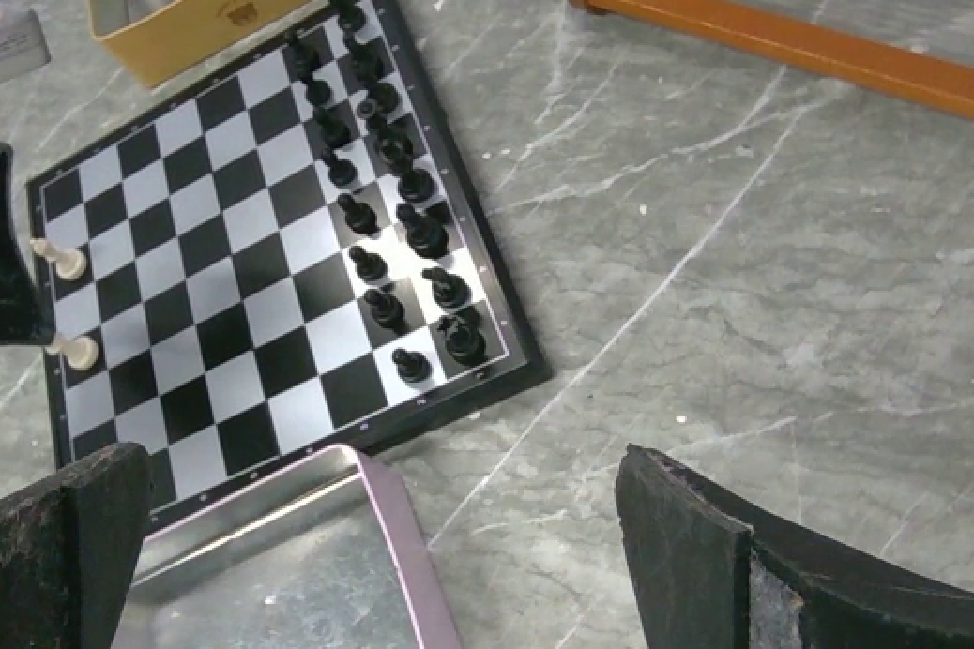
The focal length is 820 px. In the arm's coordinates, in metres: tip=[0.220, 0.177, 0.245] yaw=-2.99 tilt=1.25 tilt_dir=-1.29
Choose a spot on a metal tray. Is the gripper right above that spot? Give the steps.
Metal tray: pixel (284, 644)
Spot straight below the gripper: (597, 585)
Error right in the image: about -0.153 m
Error up in the image: about -0.023 m
Image right, in the arm's axes = (cos(yaw), sin(yaw)) = (cos(-2.99), sin(-2.99)) = (-0.989, -0.151)
Image up, in the arm's axes = (-sin(yaw), cos(yaw)) = (0.151, -0.989)
Move = error right * image right + error up * image up = -0.153 * (-0.989, -0.151) + (-0.023) * (0.151, -0.989) = (0.148, 0.046) m
Goal = tip + move = (0.220, 0.177) + (0.148, 0.046) = (0.368, 0.223) m
Distance to move = sqrt(0.148^2 + 0.046^2) = 0.155 m
Lined up (within 0.02 m)? 0.155 >= 0.02, so no
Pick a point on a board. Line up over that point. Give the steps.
Board: pixel (241, 377)
Spot straight below the gripper: (597, 585)
Error right in the image: about -0.179 m
Error up in the image: about 0.113 m
Image right, in the arm's axes = (cos(yaw), sin(yaw)) = (cos(-2.99), sin(-2.99)) = (-0.989, -0.151)
Image up, in the arm's axes = (-sin(yaw), cos(yaw)) = (0.151, -0.989)
Move = error right * image right + error up * image up = -0.179 * (-0.989, -0.151) + 0.113 * (0.151, -0.989) = (0.194, -0.085) m
Goal = tip + move = (0.220, 0.177) + (0.194, -0.085) = (0.414, 0.092) m
Distance to move = sqrt(0.194^2 + (-0.085)^2) = 0.212 m
Lined up before moving (within 0.02 m)? 0.212 >= 0.02, so no
